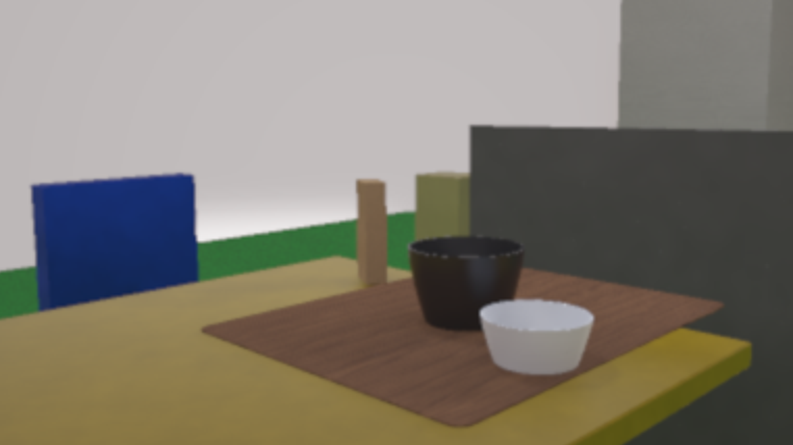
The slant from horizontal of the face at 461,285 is 79 degrees.
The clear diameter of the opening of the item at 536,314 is 11 cm.
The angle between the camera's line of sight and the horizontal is 9 degrees.
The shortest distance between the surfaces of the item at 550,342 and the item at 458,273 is 4 cm.
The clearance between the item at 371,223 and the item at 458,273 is 14 cm.
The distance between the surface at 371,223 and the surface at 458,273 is 27 cm.
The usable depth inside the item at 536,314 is 4 cm.
